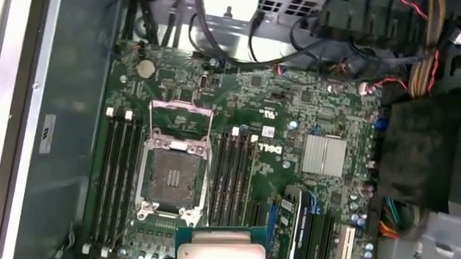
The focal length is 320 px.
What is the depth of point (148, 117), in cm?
35.4
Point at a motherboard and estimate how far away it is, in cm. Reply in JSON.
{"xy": [207, 143], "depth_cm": 35.2}
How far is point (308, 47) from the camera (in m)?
0.34
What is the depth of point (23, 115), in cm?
20.2
